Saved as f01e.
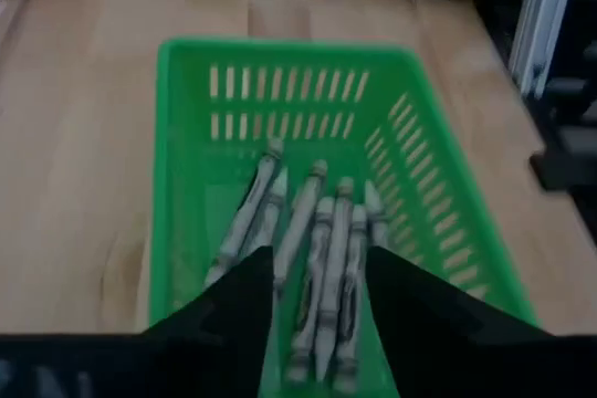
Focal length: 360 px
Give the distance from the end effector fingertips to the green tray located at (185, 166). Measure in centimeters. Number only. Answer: 7.1
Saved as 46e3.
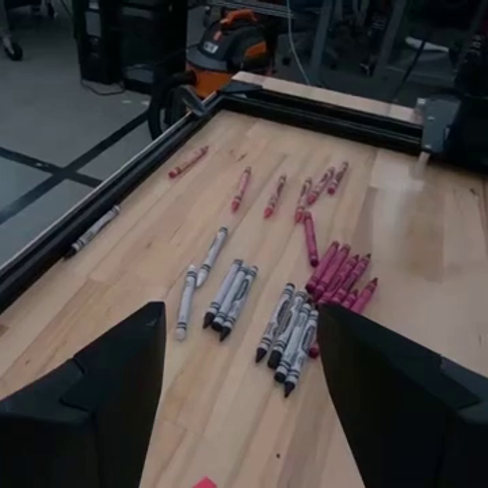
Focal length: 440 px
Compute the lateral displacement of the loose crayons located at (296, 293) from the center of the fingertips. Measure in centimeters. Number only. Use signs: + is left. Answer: -6.4
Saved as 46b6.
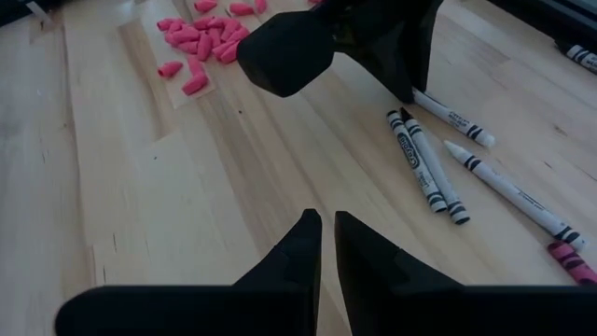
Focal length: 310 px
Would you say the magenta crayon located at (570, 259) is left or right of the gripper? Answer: right
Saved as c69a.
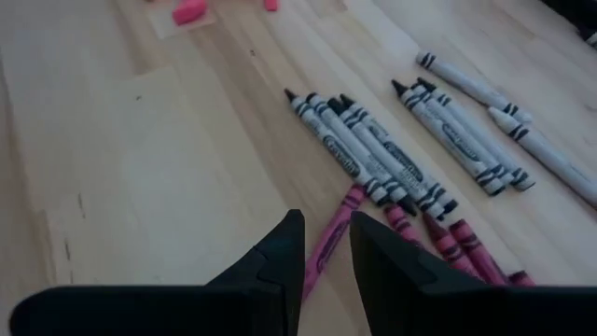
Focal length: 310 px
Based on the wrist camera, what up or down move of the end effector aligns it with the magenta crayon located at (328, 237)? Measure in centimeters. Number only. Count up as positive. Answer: -2.9
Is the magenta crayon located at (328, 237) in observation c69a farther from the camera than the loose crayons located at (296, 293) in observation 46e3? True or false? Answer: False
